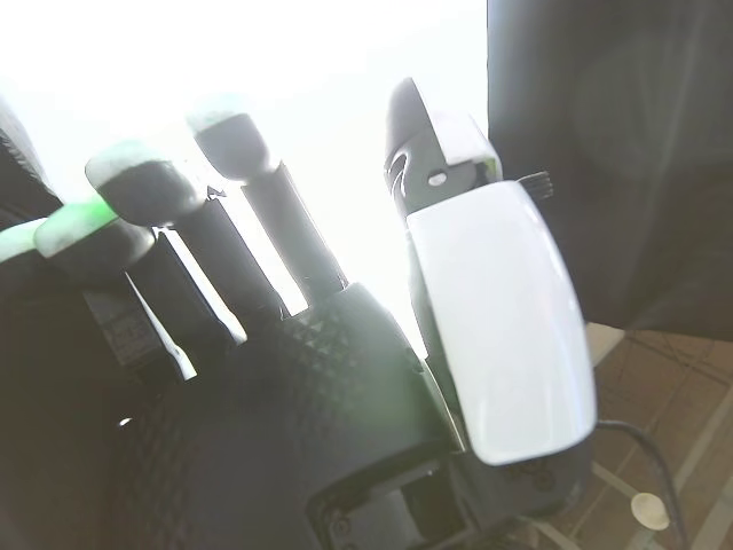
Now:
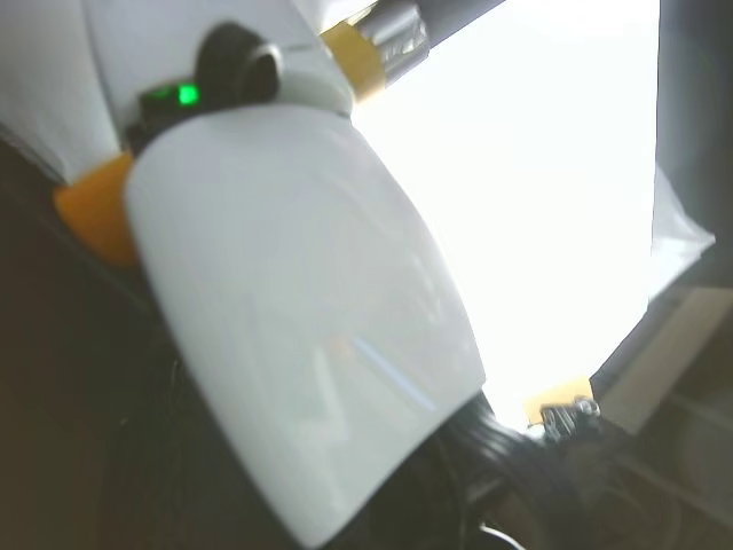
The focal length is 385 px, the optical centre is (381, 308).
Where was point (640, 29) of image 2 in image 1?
[468, 48]
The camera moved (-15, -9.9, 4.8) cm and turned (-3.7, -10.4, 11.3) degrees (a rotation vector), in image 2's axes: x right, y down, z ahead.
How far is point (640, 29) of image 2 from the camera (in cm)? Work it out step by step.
Match in image 1: (468, 48)
Lens distortion: too large to triangulate
Depth by eye ≈ 39.4 cm
